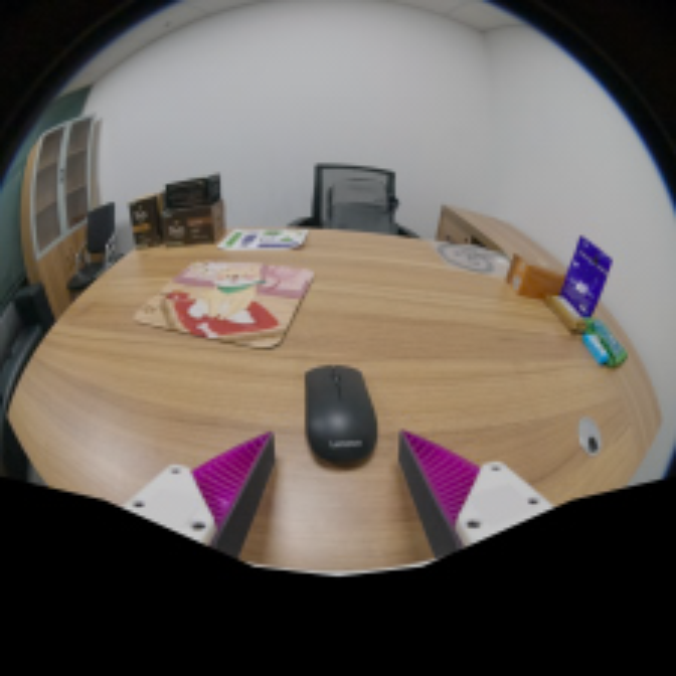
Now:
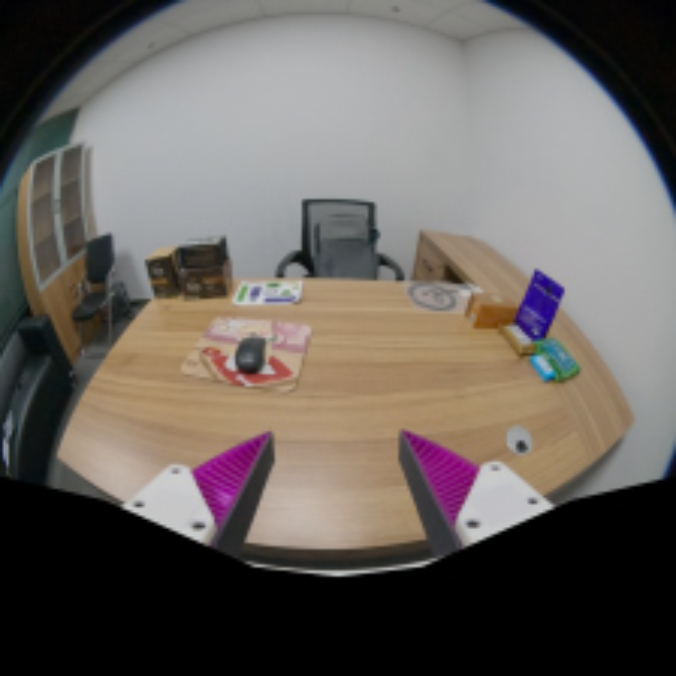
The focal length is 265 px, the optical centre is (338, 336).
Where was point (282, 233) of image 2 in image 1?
[292, 202]
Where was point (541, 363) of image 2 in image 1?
[595, 343]
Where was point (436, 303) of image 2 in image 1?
[470, 264]
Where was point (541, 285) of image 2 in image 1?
[588, 254]
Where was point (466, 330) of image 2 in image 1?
[509, 296]
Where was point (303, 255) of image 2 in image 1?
[313, 220]
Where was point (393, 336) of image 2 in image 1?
[425, 290]
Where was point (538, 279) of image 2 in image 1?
[584, 246]
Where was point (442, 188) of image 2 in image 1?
[465, 167]
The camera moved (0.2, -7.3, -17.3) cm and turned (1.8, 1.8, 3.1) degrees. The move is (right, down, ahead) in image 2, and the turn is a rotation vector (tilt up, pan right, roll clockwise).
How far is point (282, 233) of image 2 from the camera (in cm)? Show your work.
Match in image 1: (292, 202)
Lens distortion: too large to triangulate
Depth ≈ 178.9 cm
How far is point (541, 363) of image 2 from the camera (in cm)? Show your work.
Match in image 1: (595, 343)
Lens distortion: too large to triangulate
Depth ≈ 53.4 cm
